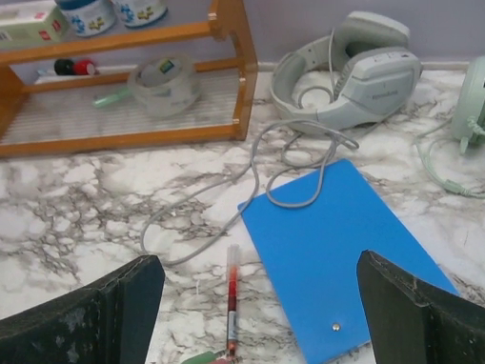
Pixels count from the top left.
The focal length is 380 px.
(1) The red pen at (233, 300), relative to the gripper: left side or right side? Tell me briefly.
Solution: I'd say left.
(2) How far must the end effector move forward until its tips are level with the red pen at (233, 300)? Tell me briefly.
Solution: Roughly 4.4 inches.
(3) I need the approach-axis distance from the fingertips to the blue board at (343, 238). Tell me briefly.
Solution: 6.7 inches ahead.
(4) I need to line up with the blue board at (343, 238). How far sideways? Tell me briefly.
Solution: Estimate: 3.6 inches to the right.
